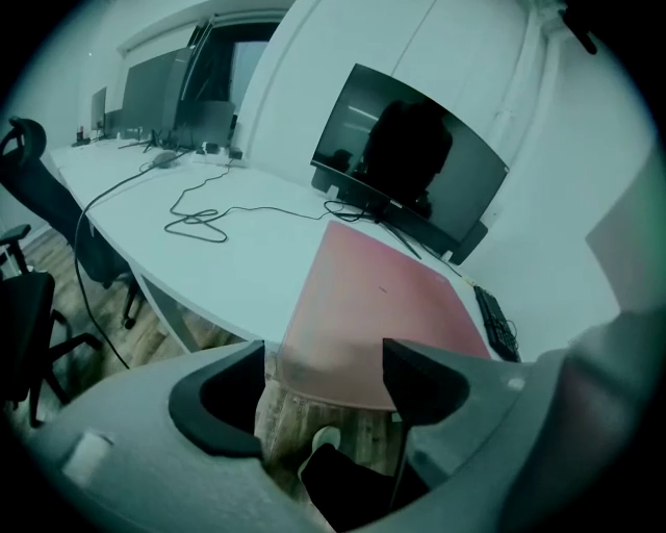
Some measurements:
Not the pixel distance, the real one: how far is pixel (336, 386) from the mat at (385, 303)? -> About 6.0 inches, straight-line.
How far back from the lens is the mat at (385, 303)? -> Roughly 9.4 inches.
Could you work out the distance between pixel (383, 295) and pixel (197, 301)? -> I get 10.1 inches.
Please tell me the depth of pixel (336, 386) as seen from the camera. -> About 4.7 inches.
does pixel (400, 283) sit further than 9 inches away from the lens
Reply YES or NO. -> YES
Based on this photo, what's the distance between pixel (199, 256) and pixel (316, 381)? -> Estimated: 7.6 inches.
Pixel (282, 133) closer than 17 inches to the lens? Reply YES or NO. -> NO
